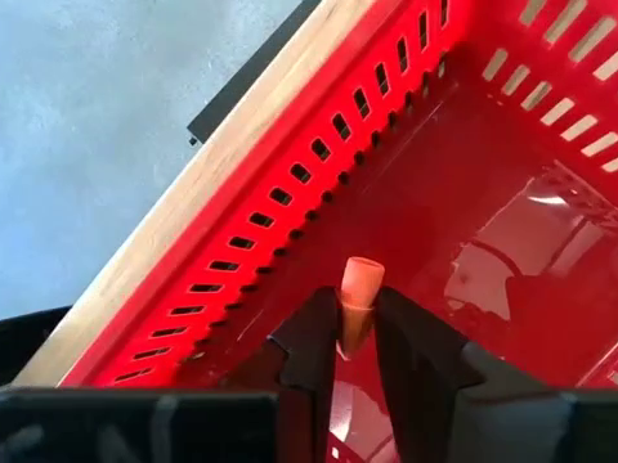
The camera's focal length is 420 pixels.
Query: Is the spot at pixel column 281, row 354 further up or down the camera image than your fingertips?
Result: Down.
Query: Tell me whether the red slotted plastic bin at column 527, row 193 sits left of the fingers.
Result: No.
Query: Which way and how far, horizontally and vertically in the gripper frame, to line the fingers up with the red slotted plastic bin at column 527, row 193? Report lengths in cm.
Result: right: 5.0 and up: 2.5
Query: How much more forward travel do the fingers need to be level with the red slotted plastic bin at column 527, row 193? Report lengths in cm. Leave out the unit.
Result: 2.4
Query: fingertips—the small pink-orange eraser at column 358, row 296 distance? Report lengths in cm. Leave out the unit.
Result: 1.6
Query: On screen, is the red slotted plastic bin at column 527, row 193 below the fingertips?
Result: No.
